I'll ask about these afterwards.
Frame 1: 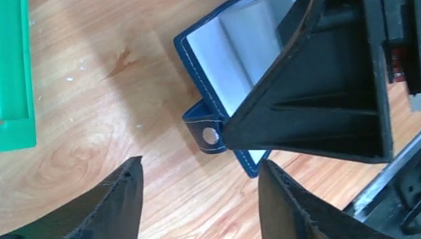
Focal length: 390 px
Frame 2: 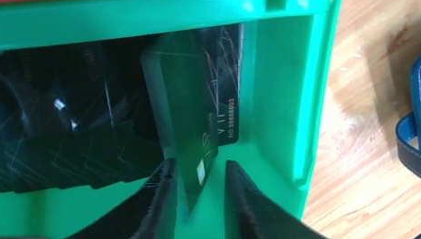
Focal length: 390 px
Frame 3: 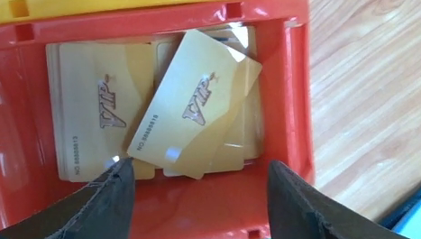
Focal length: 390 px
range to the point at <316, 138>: 11 in
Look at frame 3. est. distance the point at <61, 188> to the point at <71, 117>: 2 in
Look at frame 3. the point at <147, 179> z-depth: 10 in
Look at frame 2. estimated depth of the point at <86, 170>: 7 in
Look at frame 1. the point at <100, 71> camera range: 10 in
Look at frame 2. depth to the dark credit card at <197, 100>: 6 in
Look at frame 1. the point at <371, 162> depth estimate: 6 in
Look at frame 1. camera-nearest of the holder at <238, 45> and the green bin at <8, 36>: the green bin
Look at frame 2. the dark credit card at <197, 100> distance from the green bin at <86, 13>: 3 in
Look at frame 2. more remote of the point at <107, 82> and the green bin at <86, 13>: the point at <107, 82>
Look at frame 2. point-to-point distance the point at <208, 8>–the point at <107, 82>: 4 in
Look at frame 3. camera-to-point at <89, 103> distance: 9 in
